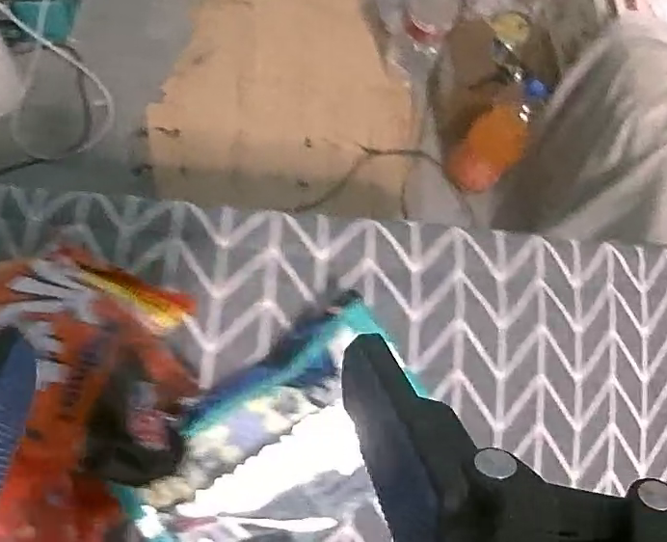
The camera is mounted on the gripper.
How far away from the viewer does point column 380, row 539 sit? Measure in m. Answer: About 0.296 metres from the camera.
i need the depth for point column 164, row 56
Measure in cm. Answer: Looks like 113.2 centimetres.
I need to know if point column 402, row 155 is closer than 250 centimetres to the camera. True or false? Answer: True.
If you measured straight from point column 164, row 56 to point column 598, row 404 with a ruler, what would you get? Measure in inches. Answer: Somewhere around 42.4 inches.
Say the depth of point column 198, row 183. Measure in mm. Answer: Maybe 1075 millimetres.
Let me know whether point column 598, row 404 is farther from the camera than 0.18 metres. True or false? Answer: True.
